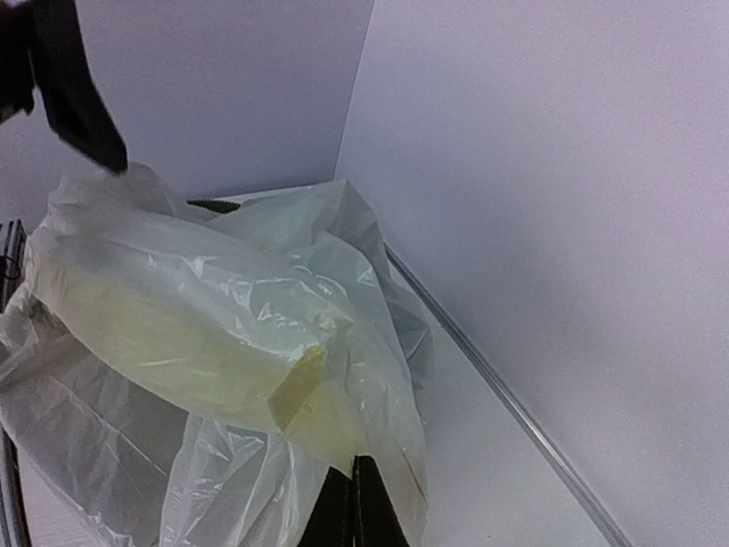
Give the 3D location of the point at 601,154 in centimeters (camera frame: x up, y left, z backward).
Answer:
(14.6, -29.9, -39.7)

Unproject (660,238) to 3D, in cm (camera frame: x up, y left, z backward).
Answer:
(4.1, -35.2, -35.9)

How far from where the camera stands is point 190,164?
2.439 feet

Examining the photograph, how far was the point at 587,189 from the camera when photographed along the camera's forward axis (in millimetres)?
430

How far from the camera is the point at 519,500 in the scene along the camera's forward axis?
0.460m

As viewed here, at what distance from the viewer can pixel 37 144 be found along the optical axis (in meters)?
0.515

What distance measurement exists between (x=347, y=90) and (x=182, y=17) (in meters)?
0.401

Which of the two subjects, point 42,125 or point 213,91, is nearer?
point 42,125

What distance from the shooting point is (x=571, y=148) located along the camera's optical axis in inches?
17.00

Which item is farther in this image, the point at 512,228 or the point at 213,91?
the point at 213,91

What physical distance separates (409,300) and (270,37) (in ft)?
1.832

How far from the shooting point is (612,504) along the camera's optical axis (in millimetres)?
460

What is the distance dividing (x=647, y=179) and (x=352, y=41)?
0.627 m

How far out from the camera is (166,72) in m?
0.577

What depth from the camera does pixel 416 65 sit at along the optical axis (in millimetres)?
625

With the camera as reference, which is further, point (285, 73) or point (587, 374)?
point (285, 73)

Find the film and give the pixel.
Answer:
[228, 331]

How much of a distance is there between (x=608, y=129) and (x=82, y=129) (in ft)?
1.631
